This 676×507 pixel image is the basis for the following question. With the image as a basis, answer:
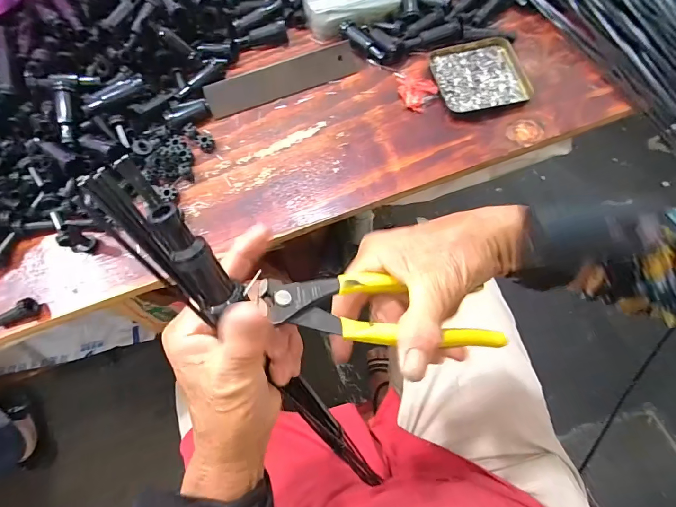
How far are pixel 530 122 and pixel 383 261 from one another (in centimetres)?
27.9

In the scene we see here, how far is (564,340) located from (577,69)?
32.15 inches

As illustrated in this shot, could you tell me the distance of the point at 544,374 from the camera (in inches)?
43.67

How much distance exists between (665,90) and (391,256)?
385 millimetres

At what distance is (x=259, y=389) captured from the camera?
218 millimetres

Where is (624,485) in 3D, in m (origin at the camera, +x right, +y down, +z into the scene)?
(0.702, 0.568, 0.907)

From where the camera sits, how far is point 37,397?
1.02 metres

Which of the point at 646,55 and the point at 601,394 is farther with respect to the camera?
the point at 601,394

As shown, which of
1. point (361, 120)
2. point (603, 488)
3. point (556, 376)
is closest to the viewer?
point (361, 120)

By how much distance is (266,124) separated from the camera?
42.3 cm

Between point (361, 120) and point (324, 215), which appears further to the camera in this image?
point (361, 120)

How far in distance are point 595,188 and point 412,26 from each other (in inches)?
44.38

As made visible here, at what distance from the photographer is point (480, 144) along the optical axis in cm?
39.7

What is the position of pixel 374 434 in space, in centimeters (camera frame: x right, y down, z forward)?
(5.1, 25.5, 52.1)

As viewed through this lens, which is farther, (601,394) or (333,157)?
(601,394)

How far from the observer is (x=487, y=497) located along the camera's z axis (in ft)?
1.14

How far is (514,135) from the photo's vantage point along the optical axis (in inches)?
15.65

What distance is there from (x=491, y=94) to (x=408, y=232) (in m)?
0.26

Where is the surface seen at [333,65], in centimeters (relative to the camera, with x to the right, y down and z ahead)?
(-0.5, -22.3, 43.9)

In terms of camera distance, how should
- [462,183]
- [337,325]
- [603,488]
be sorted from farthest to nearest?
[603,488] > [462,183] > [337,325]

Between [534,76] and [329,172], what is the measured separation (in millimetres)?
260

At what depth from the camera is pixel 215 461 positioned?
219 mm

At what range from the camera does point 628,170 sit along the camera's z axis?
112.5cm
